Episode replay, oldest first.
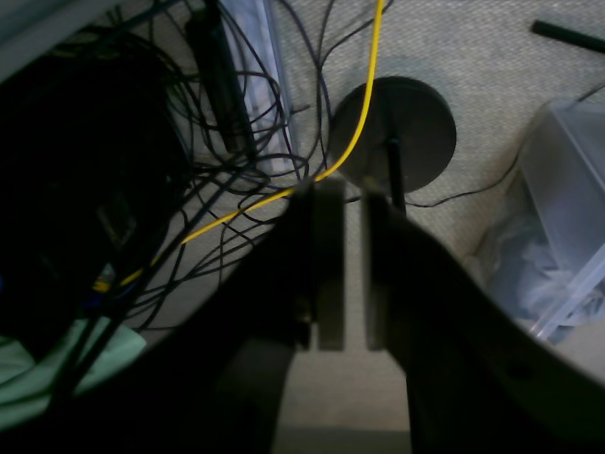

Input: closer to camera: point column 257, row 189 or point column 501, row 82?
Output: Point column 501, row 82
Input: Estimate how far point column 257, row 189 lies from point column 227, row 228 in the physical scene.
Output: ~137 mm
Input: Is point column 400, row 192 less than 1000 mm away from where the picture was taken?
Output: Yes
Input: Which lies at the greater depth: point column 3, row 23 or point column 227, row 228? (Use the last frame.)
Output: Point column 227, row 228
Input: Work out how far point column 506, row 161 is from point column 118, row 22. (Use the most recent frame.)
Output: ~640 mm
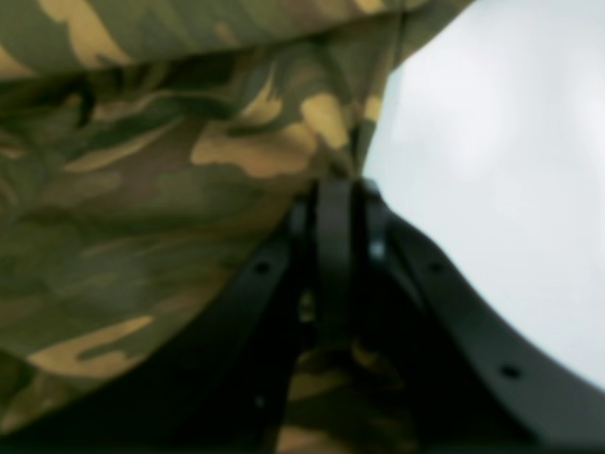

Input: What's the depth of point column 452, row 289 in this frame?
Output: ~74 mm
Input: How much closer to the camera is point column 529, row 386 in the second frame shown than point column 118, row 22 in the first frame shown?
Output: 539 mm
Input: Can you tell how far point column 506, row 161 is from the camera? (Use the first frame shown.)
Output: ~678 mm
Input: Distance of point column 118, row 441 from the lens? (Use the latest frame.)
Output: ~51 mm
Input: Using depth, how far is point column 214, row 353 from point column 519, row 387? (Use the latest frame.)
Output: ~46 mm
